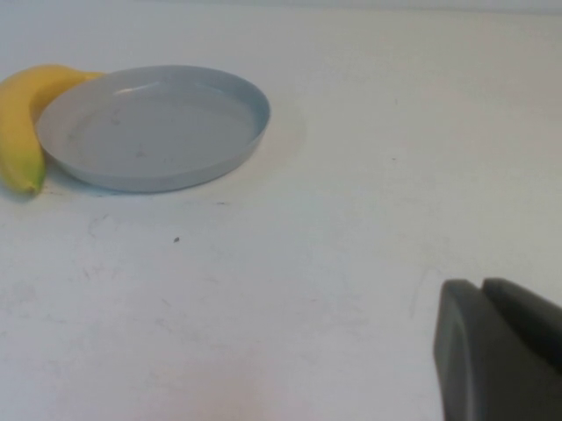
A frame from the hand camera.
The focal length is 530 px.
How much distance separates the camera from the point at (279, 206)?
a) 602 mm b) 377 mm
b
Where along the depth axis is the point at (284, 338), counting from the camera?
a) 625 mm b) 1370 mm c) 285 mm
c
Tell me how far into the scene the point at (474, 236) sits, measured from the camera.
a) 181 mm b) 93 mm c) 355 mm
c
